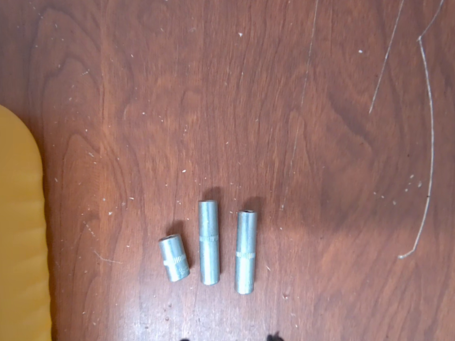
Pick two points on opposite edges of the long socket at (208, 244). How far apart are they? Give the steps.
True size ~ 4.7 cm
Edges: (207, 200), (210, 284)
Size in the image = sqrt((210 - 207)**2 + (284 - 200)**2) = 84 px
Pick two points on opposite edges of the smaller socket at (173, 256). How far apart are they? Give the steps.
True size ~ 2.5 cm
Edges: (168, 236), (180, 279)
Size in the image = sqrt((180 - 168)**2 + (279 - 236)**2) = 45 px
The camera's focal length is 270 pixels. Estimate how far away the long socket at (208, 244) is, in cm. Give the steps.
Depth = focal length * true size / size in the image = 270 * 4.7 / 84 = 15.1 cm
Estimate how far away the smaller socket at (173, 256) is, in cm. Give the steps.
Depth = focal length * true size / size in the image = 270 * 2.5 / 45 = 15.0 cm
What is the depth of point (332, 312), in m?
0.16
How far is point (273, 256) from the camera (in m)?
0.16
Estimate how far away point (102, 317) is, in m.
0.18
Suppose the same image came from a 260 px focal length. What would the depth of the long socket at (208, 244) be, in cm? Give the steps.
Depth = focal length * true size / size in the image = 260 * 4.7 / 84 = 14.5 cm
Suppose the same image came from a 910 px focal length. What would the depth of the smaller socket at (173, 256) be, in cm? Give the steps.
Depth = focal length * true size / size in the image = 910 * 2.5 / 45 = 50.6 cm
